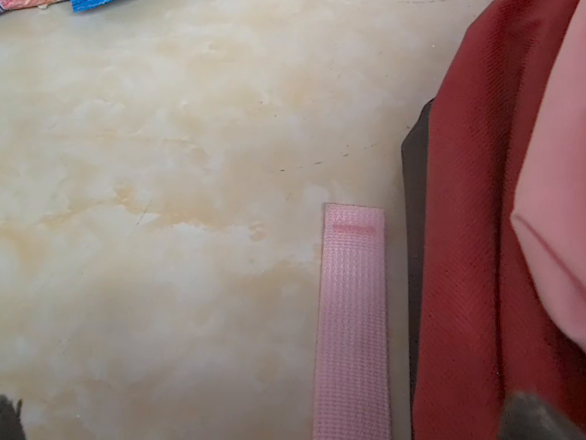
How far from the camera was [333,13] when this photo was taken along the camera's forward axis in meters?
0.31

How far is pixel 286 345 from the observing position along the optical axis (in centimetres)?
19.2

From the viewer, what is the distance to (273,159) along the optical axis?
0.789 ft

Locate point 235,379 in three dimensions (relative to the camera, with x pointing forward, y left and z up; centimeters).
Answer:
(18.4, 2.1, -5.1)

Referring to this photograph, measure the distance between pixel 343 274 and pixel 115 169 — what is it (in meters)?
0.11

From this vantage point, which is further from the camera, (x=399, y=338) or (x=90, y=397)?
(x=399, y=338)

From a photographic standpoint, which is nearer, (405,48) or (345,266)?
(345,266)

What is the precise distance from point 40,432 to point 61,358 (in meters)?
0.02

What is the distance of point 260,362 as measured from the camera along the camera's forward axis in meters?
0.19

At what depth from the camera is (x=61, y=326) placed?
18.8cm

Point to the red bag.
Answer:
(479, 254)

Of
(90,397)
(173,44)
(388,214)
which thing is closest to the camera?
(90,397)

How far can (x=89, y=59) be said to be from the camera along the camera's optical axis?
272 millimetres

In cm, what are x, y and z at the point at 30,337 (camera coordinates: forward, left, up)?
(18.5, 9.7, -4.0)

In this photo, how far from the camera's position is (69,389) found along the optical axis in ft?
0.58

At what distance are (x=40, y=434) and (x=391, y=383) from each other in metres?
0.12

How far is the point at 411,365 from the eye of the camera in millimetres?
190

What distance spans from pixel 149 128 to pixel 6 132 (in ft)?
0.23
